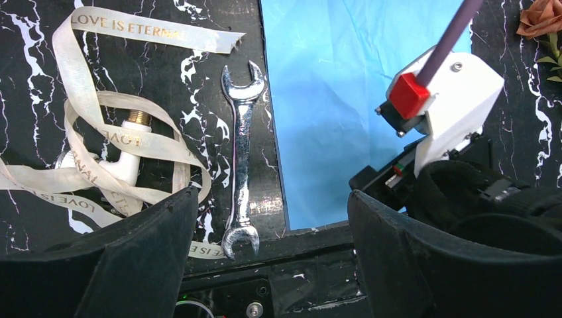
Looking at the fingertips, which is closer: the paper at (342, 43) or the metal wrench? the metal wrench
